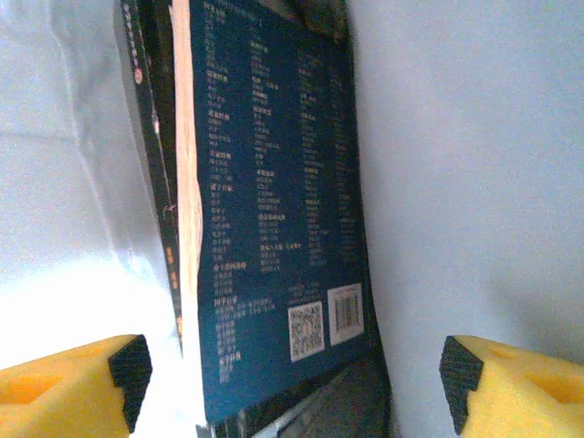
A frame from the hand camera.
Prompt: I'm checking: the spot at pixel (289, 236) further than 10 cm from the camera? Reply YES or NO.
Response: YES

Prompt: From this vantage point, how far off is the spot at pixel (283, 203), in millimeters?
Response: Roughly 171 mm

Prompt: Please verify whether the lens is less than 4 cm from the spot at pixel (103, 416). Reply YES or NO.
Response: NO

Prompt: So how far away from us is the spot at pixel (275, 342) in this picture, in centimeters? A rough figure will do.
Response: Roughly 16 cm

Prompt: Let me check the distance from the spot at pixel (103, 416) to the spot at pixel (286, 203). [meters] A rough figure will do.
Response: Roughly 0.12 m

